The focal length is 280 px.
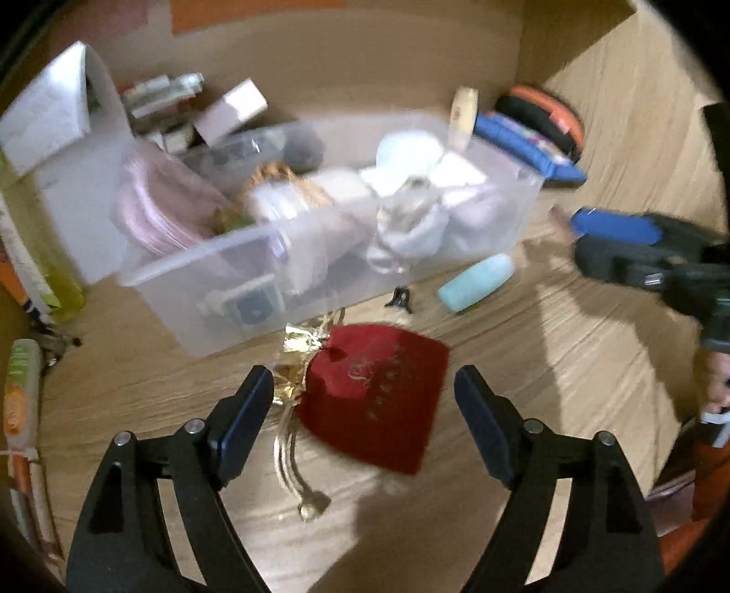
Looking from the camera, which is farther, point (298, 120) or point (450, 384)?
point (298, 120)

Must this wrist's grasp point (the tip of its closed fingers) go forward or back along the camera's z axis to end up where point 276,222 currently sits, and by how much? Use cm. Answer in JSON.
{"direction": "back", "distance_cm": 2.2}

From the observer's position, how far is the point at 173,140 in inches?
6.98

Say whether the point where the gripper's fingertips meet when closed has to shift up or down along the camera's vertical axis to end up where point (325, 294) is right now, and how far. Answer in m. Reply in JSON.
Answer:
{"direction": "up", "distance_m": 0.035}

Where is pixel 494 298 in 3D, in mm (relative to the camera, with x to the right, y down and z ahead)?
(95, 2, 189)

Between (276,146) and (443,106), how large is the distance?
292mm

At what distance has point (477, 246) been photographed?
0.195 m

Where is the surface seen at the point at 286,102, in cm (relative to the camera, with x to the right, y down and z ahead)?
(-9.8, -24.0, 28.0)

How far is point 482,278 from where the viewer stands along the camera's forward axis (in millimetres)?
184

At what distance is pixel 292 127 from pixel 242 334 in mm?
188

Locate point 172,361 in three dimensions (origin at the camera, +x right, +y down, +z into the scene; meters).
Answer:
(-0.128, 0.045, 0.150)

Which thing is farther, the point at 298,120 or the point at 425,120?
the point at 298,120

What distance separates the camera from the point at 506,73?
12.93 inches

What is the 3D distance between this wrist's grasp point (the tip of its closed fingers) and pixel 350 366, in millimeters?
12

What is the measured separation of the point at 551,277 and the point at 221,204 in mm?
275

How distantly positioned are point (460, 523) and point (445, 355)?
9.6 centimetres

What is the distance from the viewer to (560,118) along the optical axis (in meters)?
0.260

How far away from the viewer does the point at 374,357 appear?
144mm

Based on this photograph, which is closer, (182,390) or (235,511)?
(235,511)

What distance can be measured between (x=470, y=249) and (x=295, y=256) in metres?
0.129

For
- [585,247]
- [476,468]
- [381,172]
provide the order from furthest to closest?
[381,172] → [476,468] → [585,247]

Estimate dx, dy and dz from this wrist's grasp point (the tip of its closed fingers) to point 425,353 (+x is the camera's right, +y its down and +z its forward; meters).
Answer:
(0.034, -0.002, 0.021)

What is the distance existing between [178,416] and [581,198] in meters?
0.536

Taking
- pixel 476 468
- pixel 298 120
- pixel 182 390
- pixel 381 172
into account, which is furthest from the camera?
pixel 298 120

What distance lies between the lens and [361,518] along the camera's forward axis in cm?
10.0

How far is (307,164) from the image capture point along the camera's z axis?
0.255 m

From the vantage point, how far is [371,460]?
0.119 meters
